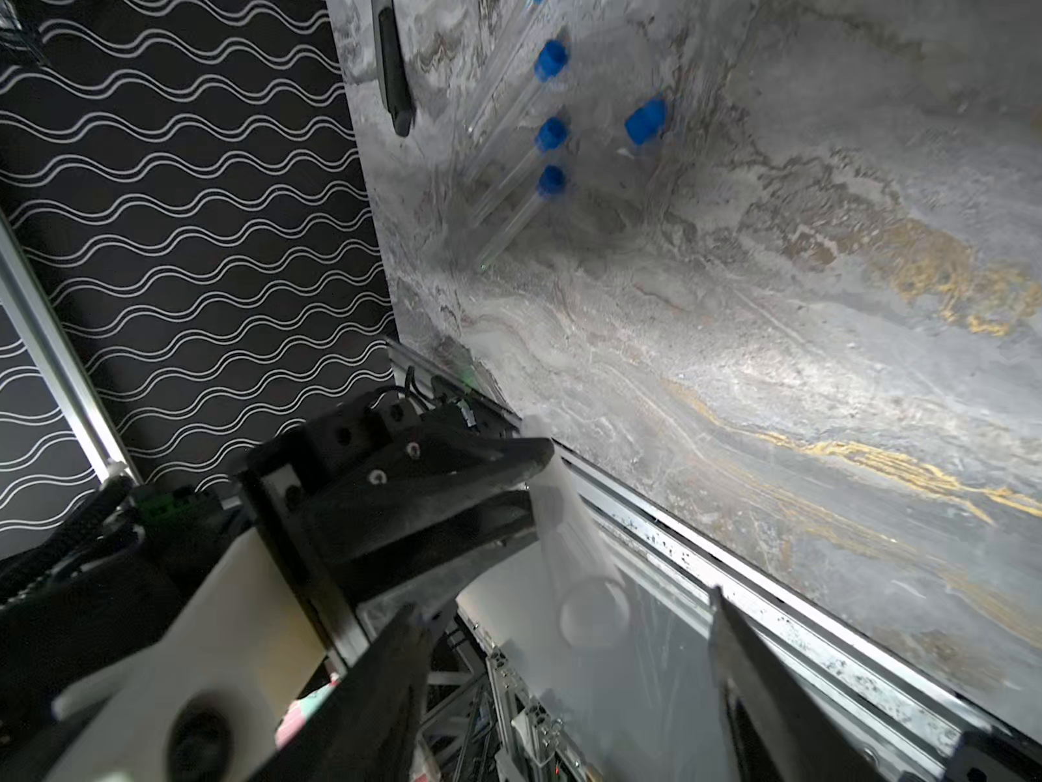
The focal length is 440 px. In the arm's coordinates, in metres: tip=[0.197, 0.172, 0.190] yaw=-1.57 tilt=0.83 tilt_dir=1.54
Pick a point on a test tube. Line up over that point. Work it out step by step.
Test tube: pixel (551, 137)
Going straight down, the gripper lands at: (865, 378)
Error right in the picture ≈ -0.221 m
Error up in the picture ≈ 0.102 m
Picture right, in the arm's axes = (cos(yaw), sin(yaw)) = (cos(-1.57), sin(-1.57)) = (0.001, -1.000)
Picture up, in the arm's axes = (-sin(yaw), cos(yaw)) = (1.000, 0.001)
Move = error right · picture right + error up · picture up = -0.221 · (0.001, -1.000) + 0.102 · (1.000, 0.001) = (0.102, 0.221) m
Goal = tip + move = (0.197, 0.172) + (0.102, 0.221) = (0.299, 0.393) m
Length of the move = √(0.102² + 0.221²) = 0.243 m
Lined up to begin with (within 0.02 m)? 0.243 ≥ 0.02, so no
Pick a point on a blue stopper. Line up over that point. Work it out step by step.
Blue stopper: pixel (647, 120)
Going straight down, the gripper lands at: (865, 378)
Error right in the picture ≈ -0.134 m
Error up in the picture ≈ 0.107 m
Picture right, in the arm's axes = (cos(yaw), sin(yaw)) = (cos(-1.57), sin(-1.57)) = (0.001, -1.000)
Picture up, in the arm's axes = (-sin(yaw), cos(yaw)) = (1.000, 0.001)
Move = error right · picture right + error up · picture up = -0.134 · (0.001, -1.000) + 0.107 · (1.000, 0.001) = (0.107, 0.134) m
Goal = tip + move = (0.197, 0.172) + (0.107, 0.134) = (0.304, 0.306) m
Length of the move = √(0.107² + 0.134²) = 0.171 m
Lined up to begin with (within 0.02 m)? 0.171 ≥ 0.02, so no
